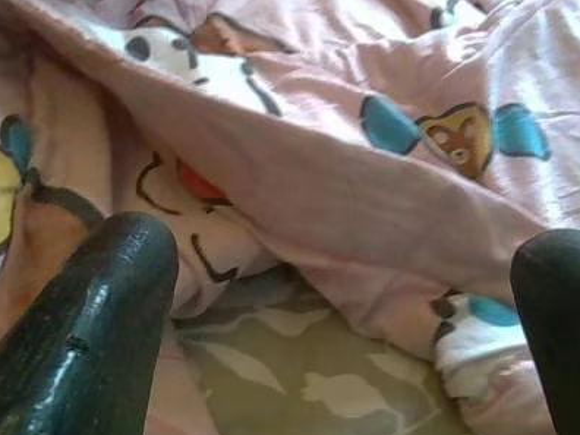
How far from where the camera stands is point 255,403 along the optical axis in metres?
0.288

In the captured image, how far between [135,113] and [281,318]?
130 millimetres

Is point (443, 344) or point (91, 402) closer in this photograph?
point (91, 402)

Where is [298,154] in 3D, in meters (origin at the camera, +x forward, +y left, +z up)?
(0.276, -0.004, 0.029)

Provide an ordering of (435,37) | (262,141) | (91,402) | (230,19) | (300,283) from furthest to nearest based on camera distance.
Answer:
1. (230,19)
2. (435,37)
3. (300,283)
4. (262,141)
5. (91,402)

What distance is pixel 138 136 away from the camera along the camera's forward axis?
30.6cm

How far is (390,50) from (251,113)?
0.721 ft

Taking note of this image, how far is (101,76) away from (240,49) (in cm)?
22.0

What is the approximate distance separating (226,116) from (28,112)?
10.1cm

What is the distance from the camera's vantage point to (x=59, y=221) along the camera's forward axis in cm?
25.6

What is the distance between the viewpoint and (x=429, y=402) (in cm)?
28.8

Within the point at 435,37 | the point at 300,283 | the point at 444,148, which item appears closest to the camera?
the point at 300,283

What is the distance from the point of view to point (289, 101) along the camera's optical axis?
1.344ft

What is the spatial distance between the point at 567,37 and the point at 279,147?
26.0cm

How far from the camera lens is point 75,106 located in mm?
298

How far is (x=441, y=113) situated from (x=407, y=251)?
13.7cm

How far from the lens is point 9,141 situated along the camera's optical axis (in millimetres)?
273

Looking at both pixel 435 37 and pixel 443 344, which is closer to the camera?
pixel 443 344

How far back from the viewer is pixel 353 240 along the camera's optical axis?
0.296m

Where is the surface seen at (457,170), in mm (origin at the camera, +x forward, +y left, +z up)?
(371, -106, 30)

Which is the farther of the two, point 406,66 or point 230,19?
point 230,19

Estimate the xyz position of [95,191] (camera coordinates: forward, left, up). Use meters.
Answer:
(0.274, 0.090, 0.012)

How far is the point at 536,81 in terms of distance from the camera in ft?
1.289
